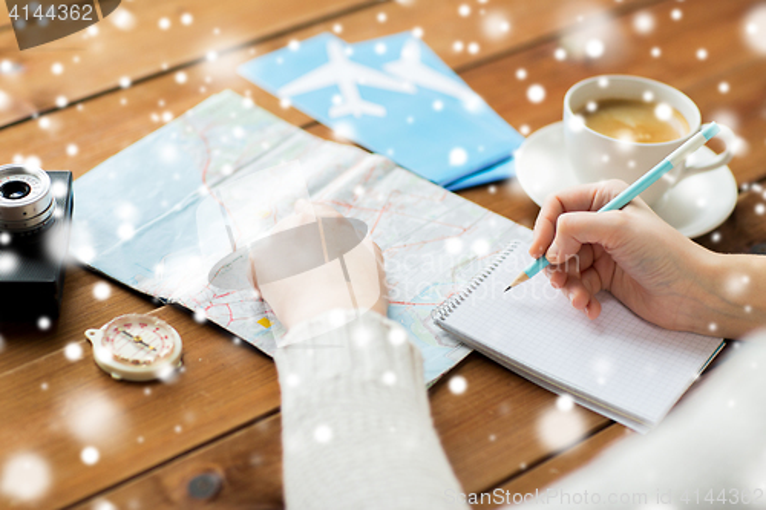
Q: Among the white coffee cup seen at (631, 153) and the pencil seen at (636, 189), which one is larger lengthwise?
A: the pencil
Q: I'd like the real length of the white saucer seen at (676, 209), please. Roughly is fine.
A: 6 in
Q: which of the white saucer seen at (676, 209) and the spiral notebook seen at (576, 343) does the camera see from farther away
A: the white saucer
